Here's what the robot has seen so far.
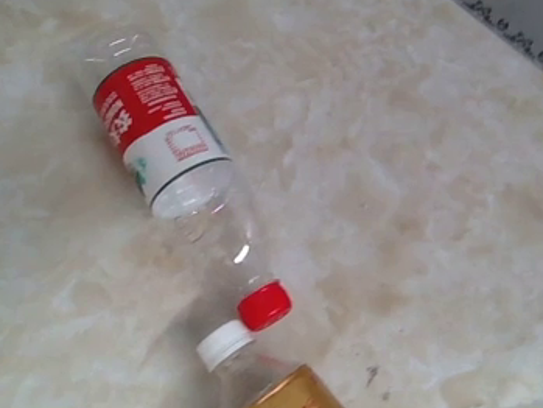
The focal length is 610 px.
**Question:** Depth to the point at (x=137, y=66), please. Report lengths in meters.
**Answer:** 0.403 m

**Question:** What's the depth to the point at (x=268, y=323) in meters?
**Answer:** 0.369 m

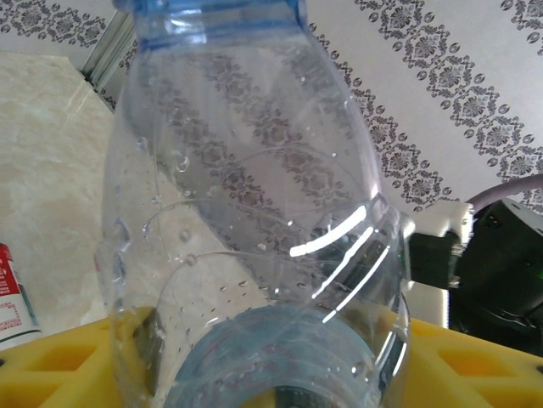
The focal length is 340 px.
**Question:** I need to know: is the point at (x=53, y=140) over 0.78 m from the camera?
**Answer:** no

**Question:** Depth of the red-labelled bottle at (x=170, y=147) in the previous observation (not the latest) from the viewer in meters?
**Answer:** 0.381 m

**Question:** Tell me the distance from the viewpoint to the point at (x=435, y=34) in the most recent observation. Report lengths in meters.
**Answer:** 0.502 m

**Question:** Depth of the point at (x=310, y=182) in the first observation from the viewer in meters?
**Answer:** 0.472 m

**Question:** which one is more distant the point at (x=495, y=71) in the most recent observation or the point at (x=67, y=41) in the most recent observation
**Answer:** the point at (x=67, y=41) in the most recent observation

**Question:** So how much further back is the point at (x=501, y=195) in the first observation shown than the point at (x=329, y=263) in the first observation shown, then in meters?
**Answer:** 0.077 m

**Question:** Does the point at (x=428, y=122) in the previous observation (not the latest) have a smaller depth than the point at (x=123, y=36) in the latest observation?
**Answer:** yes

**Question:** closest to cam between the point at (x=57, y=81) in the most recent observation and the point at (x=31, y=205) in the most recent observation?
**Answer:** the point at (x=31, y=205) in the most recent observation

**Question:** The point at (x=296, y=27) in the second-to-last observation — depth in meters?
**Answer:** 0.554 m

